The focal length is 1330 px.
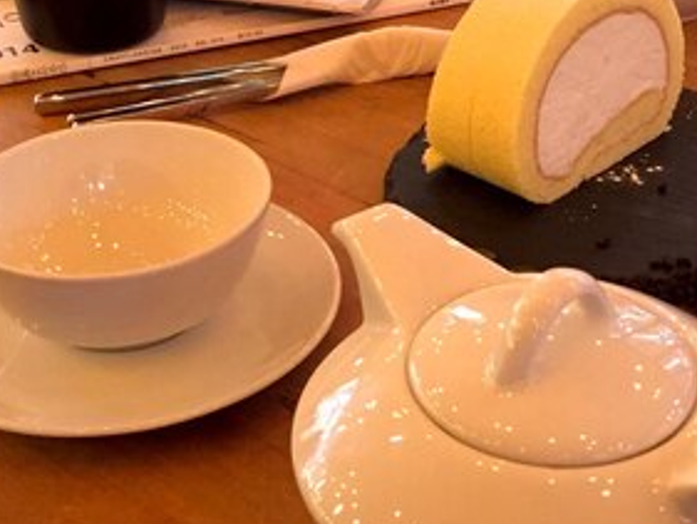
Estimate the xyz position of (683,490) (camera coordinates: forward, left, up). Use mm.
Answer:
(401, -101, -69)

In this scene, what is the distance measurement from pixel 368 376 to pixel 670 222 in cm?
31

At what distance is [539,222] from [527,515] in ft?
1.09

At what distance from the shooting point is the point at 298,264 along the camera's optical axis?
2.24 ft

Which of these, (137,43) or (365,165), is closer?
(365,165)

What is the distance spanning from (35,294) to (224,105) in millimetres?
343

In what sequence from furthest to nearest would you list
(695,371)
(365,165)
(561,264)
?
(365,165) > (561,264) > (695,371)

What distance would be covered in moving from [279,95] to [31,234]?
0.90ft

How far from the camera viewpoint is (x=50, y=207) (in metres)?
0.67

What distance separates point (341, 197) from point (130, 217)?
0.14 meters

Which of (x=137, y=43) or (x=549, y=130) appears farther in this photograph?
(x=137, y=43)

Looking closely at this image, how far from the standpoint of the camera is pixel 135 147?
0.69m

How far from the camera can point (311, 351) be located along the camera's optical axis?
62 centimetres

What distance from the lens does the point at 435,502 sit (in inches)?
16.5

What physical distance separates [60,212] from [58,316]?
10cm

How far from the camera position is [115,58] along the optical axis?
0.95 meters

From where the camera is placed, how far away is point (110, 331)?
60 centimetres

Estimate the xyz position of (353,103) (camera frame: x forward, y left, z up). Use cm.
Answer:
(89, 0, 11)

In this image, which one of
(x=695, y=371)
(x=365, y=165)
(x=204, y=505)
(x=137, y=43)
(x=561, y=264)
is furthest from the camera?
(x=137, y=43)

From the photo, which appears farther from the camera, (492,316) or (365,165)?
(365,165)

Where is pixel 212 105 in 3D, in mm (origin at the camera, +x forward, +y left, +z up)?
(887, 90, 104)

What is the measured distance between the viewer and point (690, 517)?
15.9 inches

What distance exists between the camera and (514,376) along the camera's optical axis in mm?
430
